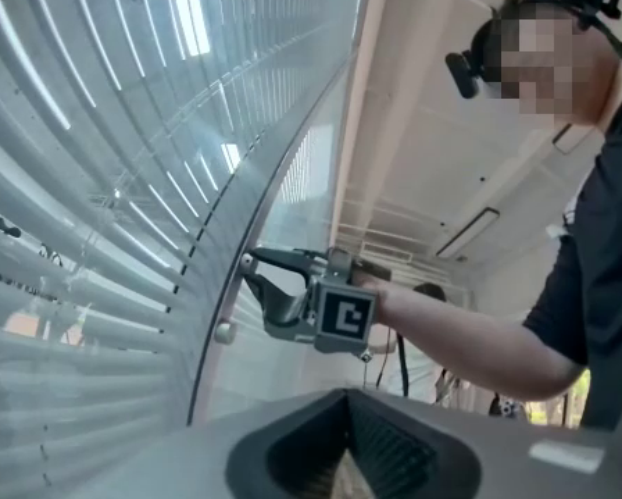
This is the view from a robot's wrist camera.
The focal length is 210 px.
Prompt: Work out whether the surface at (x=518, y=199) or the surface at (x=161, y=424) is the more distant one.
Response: Probably the surface at (x=518, y=199).

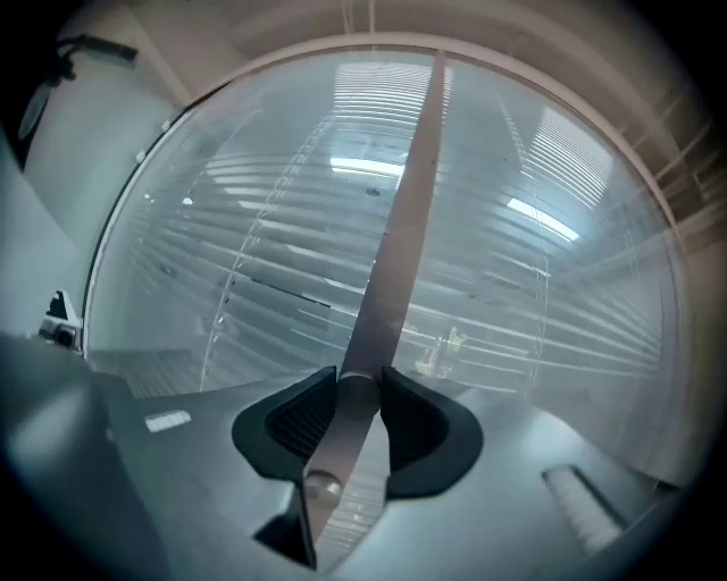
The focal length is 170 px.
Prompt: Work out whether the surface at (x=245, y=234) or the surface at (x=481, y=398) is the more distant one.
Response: Probably the surface at (x=245, y=234).

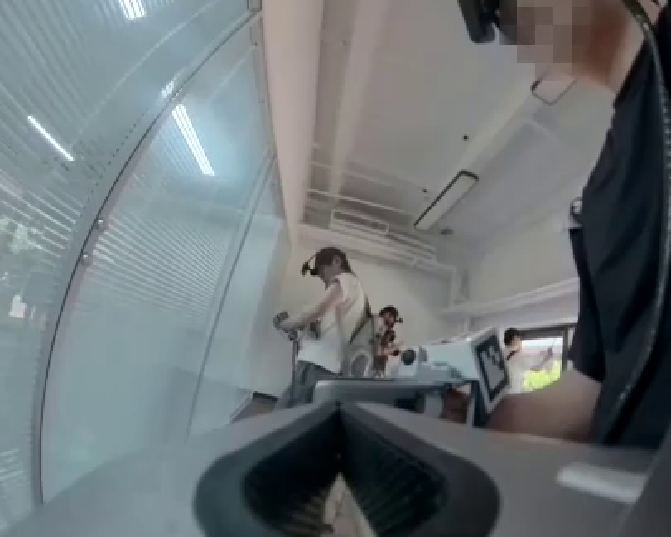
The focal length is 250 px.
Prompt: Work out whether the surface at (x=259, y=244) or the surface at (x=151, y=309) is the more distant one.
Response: Probably the surface at (x=259, y=244).

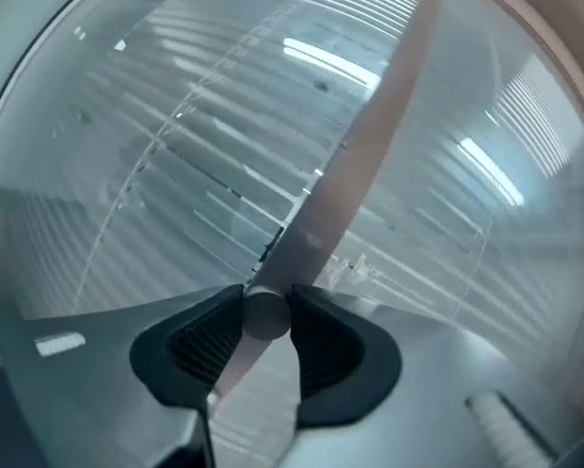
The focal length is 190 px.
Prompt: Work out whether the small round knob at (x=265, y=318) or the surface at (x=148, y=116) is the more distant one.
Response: Probably the surface at (x=148, y=116).

